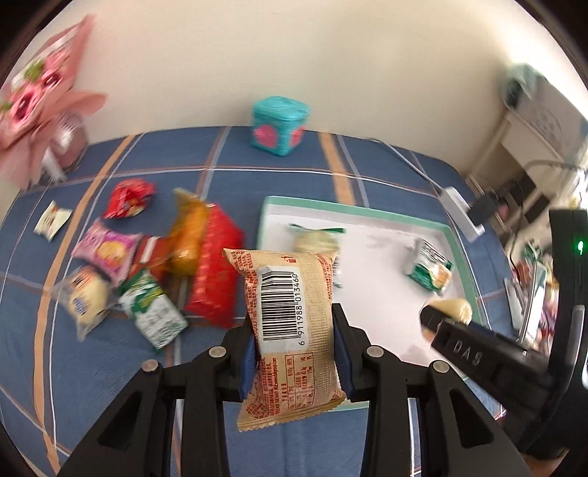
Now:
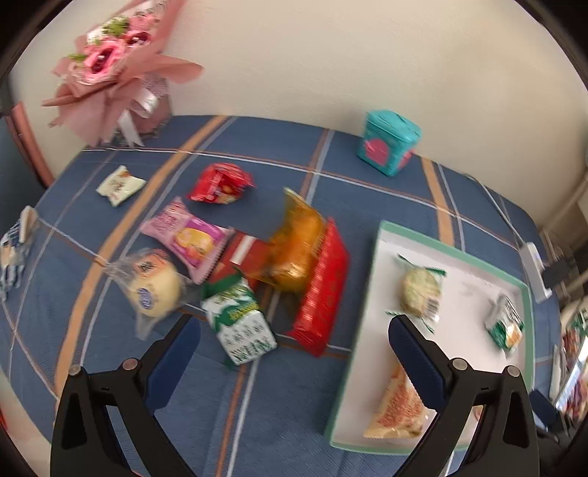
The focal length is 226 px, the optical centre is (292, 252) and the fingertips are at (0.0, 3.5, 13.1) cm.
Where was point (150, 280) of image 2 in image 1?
[81, 290]
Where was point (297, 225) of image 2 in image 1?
[186, 217]
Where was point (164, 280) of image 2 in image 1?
[92, 288]
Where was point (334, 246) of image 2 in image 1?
[220, 227]
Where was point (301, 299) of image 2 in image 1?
[194, 278]
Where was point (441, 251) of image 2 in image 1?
[338, 212]
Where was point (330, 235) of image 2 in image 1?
[214, 218]
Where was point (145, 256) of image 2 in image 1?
[76, 274]
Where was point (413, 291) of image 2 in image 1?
[306, 252]
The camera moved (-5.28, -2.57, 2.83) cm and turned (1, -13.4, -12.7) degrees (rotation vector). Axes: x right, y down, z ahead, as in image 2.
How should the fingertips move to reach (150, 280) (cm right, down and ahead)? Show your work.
Match in image 1: (81, 290)
Lens distortion: too large to triangulate
Estimated depth: about 16.4 cm
Right of the camera: about -12.2 cm
Down from the camera: about 2.4 cm
From the fingertips = (right, down, depth) - fingertips = (-12.2, 2.4, 16.4) - (0.0, 3.5, 13.1) = (-12.2, -1.1, 3.3) cm
Between the fingers? no
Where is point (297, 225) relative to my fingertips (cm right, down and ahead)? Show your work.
Match in image 1: (186, 217)
Lens distortion: too large to triangulate
Estimated depth: about 20.7 cm
Right of the camera = (x - centre x) * depth / focal length = (297 - 292) * 20.7 / 226 = 0.5 cm
Down from the camera = (y - centre y) * depth / focal length = (225 - 252) * 20.7 / 226 = -2.5 cm
From the fingertips = (right, down, depth) - fingertips = (0.5, -2.5, 20.7) - (0.0, 3.5, 13.1) = (0.5, -6.0, 7.6) cm
Between the fingers? no
